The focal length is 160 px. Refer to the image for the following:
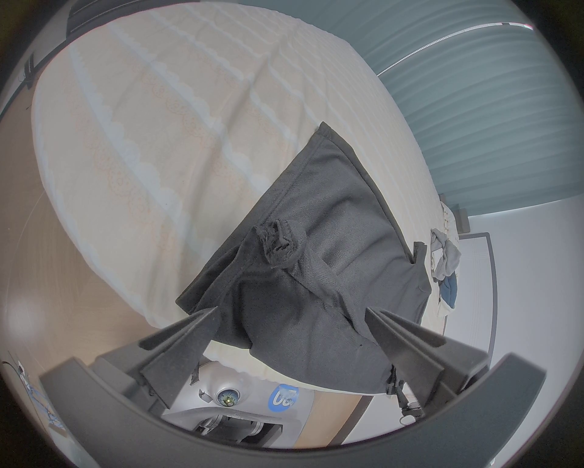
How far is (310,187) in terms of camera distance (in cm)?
17.3

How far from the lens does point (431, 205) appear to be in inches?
26.84

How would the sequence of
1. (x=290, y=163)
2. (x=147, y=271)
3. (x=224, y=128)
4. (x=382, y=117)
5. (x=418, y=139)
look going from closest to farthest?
(x=147, y=271) < (x=224, y=128) < (x=290, y=163) < (x=382, y=117) < (x=418, y=139)

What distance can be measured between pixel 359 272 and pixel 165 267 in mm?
215

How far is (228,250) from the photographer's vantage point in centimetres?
12.0

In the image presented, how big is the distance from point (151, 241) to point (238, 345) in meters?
0.113

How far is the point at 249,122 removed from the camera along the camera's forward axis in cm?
14.2

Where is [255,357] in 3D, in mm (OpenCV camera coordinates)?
(-35, 124, 132)

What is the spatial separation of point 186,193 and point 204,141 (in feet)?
0.166

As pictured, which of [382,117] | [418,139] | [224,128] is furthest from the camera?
[418,139]

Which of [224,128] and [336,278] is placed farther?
[336,278]

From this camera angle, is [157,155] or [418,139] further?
[418,139]

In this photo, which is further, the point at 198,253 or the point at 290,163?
the point at 290,163

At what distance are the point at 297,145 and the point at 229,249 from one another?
142 millimetres

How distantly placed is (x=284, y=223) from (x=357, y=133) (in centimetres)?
27.0

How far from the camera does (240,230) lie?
0.422 feet

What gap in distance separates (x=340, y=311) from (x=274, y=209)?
142 mm

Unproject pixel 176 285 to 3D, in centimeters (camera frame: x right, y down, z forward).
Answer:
(-8.5, 3.8, 9.8)

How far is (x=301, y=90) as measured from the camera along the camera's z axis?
0.194 metres

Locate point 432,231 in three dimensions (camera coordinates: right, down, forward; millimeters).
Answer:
(654, -12, 575)

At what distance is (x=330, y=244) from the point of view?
17.5 centimetres

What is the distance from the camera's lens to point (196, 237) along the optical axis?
10.8 centimetres

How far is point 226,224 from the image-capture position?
0.123 m
